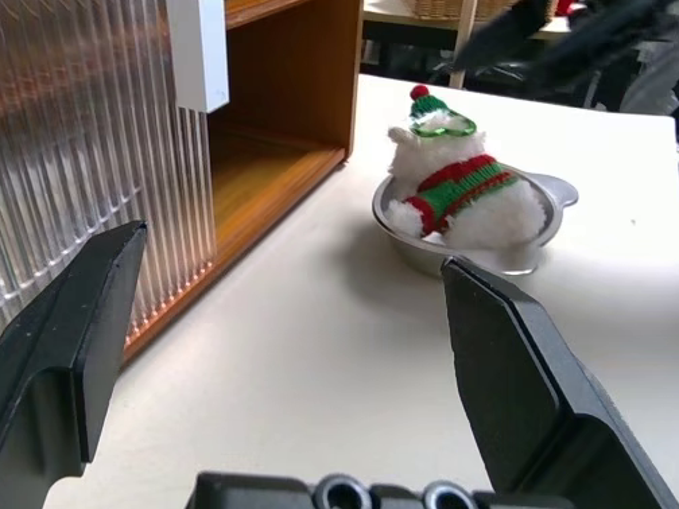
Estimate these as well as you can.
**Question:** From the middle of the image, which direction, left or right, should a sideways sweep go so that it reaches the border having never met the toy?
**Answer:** left

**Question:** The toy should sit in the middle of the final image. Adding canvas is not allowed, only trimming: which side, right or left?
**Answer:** left

